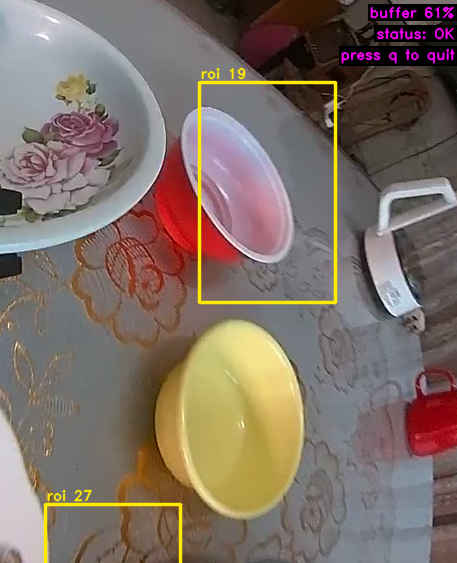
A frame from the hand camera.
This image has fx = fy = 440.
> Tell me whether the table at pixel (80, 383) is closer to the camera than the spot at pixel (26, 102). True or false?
False.
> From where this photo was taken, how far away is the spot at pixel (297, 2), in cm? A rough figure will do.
About 248 cm.
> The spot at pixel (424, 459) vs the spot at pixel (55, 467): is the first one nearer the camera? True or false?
False.
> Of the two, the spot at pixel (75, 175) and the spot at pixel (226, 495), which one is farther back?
The spot at pixel (226, 495).
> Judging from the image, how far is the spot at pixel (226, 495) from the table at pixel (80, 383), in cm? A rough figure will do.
About 11 cm.
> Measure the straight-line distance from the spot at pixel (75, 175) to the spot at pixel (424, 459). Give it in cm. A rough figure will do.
About 66 cm.
